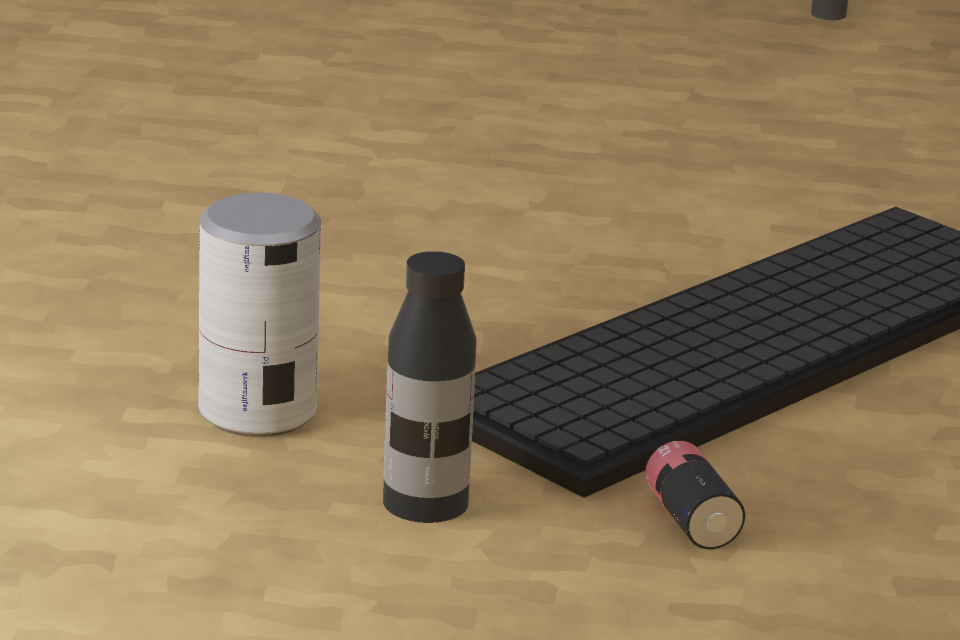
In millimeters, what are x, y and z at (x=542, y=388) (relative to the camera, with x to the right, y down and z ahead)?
(35, 39, 1660)

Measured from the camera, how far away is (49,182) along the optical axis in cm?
194.2

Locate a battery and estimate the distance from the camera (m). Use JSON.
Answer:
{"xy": [695, 495], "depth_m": 1.526}

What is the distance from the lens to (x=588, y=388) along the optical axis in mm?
1662

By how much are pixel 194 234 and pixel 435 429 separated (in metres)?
0.40

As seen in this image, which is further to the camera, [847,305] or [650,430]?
[847,305]

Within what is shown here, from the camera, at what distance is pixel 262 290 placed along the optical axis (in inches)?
62.41

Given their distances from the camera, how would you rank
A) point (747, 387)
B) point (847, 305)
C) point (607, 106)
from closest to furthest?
point (747, 387) → point (847, 305) → point (607, 106)

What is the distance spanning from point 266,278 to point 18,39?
2.205 ft

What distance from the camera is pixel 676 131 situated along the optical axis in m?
2.08

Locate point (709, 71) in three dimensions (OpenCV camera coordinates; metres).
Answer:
(0.171, -0.185, 2.192)

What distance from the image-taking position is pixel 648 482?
62.01 inches

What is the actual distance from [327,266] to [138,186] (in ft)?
0.57

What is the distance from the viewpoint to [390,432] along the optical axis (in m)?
1.54

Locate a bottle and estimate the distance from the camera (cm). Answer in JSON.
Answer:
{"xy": [430, 394], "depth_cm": 151.6}

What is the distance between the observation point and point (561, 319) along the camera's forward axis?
5.854 ft

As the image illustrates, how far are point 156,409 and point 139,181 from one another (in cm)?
33.3

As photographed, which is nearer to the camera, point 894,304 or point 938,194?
point 894,304

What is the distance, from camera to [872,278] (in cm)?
181.9
